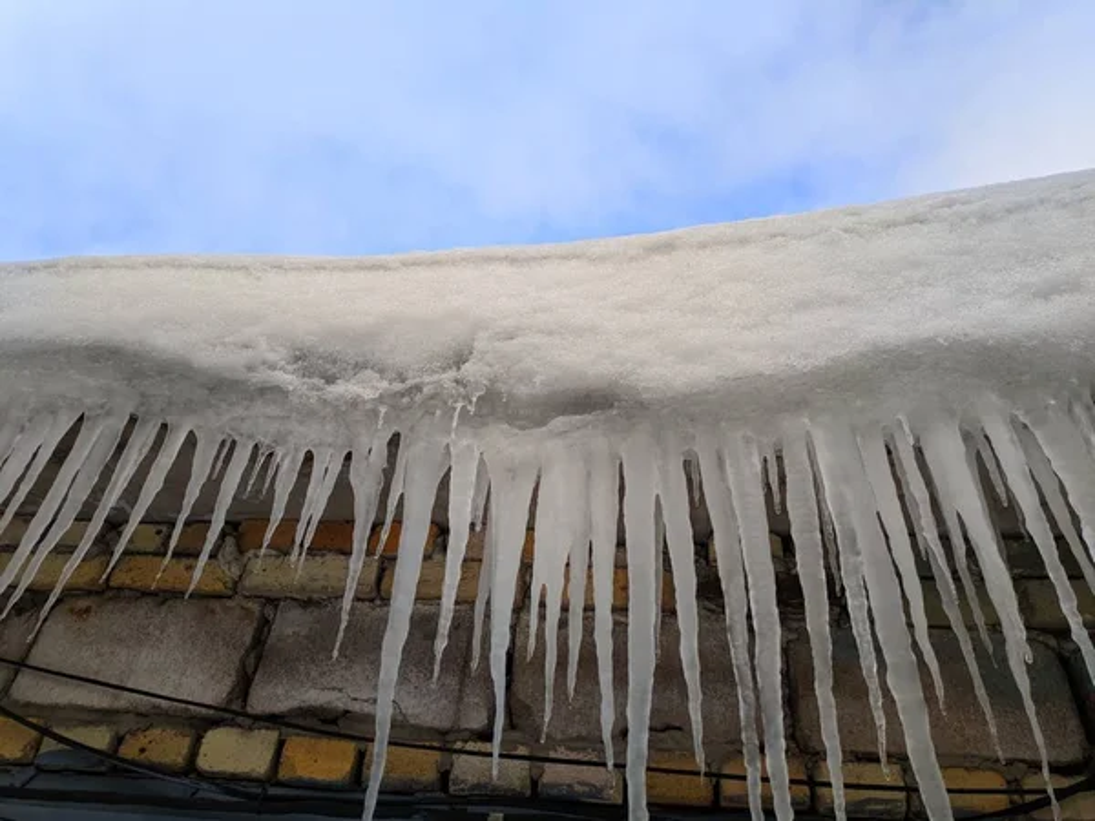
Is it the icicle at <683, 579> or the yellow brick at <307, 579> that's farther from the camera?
the yellow brick
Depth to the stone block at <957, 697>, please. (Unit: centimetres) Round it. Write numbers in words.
one hundred eighty-four centimetres
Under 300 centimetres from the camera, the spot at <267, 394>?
yep
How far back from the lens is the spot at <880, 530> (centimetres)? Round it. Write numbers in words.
one hundred twenty-nine centimetres
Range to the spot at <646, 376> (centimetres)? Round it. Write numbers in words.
one hundred thirty-three centimetres
